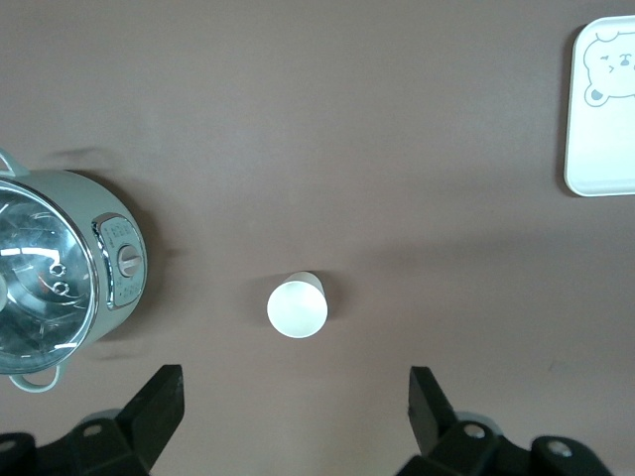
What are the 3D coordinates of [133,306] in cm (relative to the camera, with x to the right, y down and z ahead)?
(-26.3, 9.1, 53.8)

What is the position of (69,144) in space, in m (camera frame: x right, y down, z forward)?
(-0.358, -0.140, 0.544)

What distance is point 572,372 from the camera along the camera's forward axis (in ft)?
1.894

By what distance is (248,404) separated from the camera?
2.012 feet

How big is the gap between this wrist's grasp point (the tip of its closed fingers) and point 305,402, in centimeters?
48.4

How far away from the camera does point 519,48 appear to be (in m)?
0.494

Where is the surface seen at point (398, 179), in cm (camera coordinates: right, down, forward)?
(10.8, -8.7, 53.4)

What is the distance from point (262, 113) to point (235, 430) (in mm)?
498

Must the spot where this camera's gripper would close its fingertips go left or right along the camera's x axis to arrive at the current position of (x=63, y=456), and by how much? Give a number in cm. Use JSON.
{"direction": "left", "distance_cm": 5.6}

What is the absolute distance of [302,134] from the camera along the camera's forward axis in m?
0.528

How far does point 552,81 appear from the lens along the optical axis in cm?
50.0

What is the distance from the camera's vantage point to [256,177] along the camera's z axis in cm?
54.3

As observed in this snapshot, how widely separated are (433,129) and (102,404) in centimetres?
66.8

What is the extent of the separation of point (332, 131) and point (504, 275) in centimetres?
32.0

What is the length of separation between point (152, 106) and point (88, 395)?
0.472 m

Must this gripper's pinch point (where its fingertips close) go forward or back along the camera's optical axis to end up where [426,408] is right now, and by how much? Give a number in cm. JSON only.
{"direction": "back", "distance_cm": 3.9}

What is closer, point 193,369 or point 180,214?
point 180,214

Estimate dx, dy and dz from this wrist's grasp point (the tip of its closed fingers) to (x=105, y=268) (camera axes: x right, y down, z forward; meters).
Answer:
(-0.247, -0.031, 0.294)

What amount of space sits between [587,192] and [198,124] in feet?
1.773

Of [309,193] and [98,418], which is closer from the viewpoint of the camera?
[98,418]

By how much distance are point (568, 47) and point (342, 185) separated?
0.339 m

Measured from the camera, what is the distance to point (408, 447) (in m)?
0.615

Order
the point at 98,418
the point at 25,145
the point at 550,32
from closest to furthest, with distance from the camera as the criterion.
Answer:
the point at 98,418, the point at 550,32, the point at 25,145

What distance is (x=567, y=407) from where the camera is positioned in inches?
23.19

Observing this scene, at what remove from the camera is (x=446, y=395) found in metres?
0.595

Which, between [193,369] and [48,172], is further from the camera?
[193,369]

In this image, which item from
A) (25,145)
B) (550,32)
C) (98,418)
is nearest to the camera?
(98,418)
